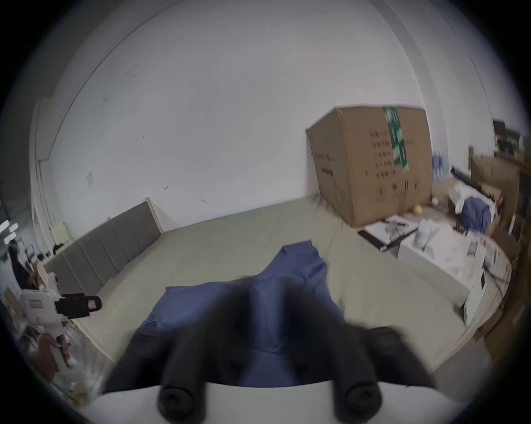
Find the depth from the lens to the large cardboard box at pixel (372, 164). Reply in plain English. Close to 0.512 m.
